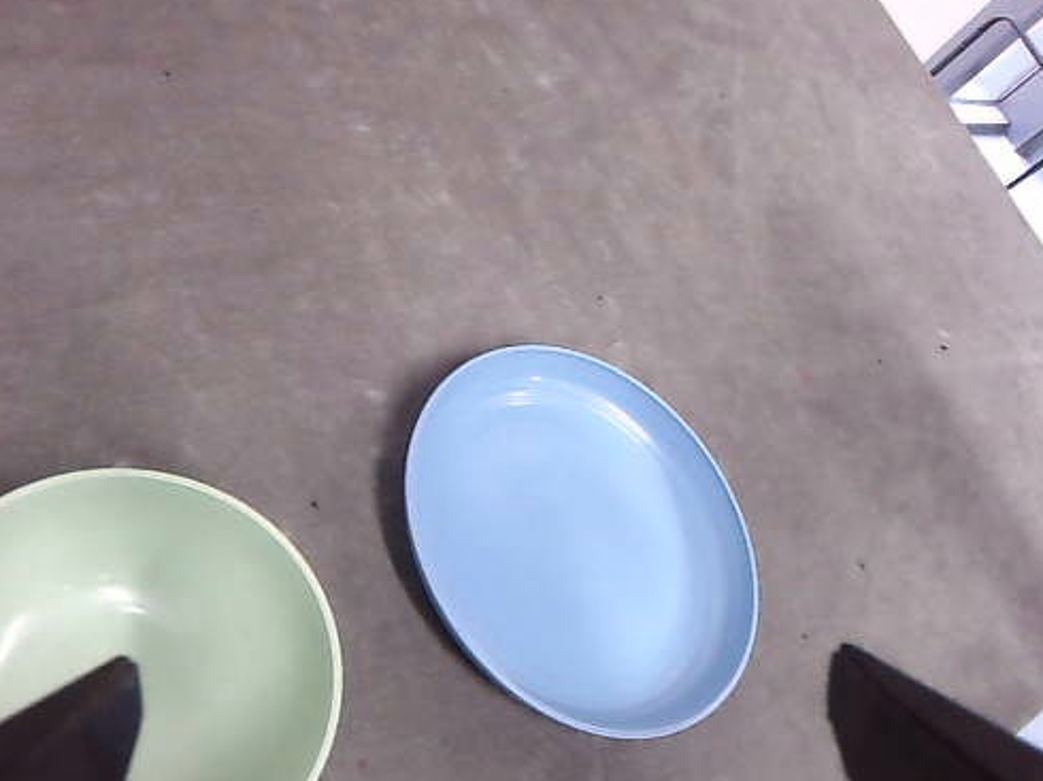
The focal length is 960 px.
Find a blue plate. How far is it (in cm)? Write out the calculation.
Position in the image: (580, 537)
Edge pixels: (460, 364), (698, 720)
Span in the image = √((698 - 460)² + (720 - 364)²) = 428 px
Actual span ≈ 19.7 cm
Depth = focal length × actual span / span in the image = 960 × 19.7 / 428 = 44.2 cm
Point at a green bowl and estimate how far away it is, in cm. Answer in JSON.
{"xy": [209, 679], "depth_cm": 36.2}
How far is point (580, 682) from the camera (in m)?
0.44
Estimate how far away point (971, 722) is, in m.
0.10
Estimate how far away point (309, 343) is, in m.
0.46
